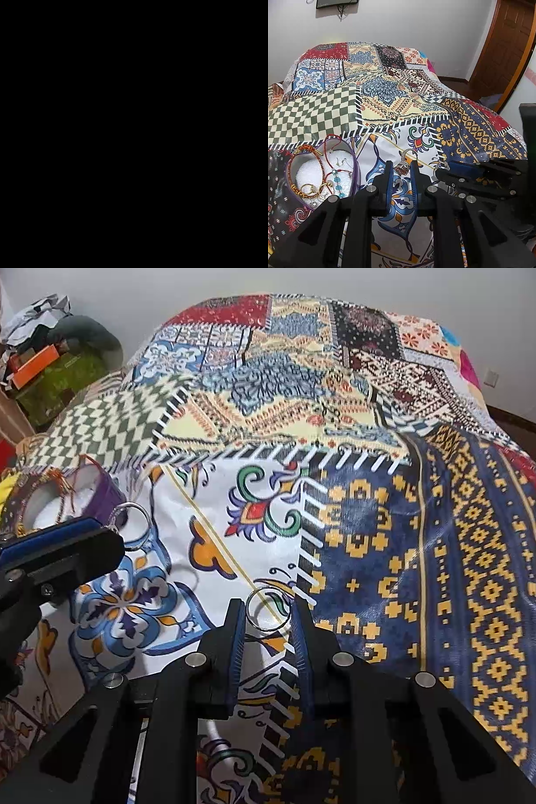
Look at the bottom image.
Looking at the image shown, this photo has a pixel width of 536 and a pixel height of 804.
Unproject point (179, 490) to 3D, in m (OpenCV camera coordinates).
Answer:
(-0.052, -0.028, 0.155)

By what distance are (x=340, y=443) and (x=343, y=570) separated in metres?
0.074

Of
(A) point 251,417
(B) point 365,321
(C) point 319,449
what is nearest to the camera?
(C) point 319,449

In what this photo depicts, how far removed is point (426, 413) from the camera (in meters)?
0.323

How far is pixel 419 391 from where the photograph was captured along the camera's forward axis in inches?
14.20

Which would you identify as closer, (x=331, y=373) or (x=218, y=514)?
(x=218, y=514)

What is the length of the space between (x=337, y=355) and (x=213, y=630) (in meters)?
0.485

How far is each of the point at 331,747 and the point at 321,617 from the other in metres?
0.066

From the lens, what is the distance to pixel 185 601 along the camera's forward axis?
140 millimetres

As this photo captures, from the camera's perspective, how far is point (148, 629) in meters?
0.129

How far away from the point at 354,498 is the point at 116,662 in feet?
0.504

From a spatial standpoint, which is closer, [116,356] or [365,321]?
[365,321]

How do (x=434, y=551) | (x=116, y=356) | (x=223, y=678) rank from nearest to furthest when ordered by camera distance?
1. (x=223, y=678)
2. (x=434, y=551)
3. (x=116, y=356)

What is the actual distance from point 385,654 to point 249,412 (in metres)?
0.183

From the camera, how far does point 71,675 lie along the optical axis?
10.7cm

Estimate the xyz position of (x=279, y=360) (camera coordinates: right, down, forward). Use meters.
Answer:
(0.012, -0.184, 0.242)

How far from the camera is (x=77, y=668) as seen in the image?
11.0cm

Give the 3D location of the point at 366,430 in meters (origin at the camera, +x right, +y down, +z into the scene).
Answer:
(0.069, -0.074, 0.171)

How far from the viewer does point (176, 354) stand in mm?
413

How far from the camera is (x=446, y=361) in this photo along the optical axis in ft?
1.284

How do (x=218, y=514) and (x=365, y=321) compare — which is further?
(x=365, y=321)

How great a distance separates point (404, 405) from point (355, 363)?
0.130m

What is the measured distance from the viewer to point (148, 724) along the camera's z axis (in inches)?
1.98
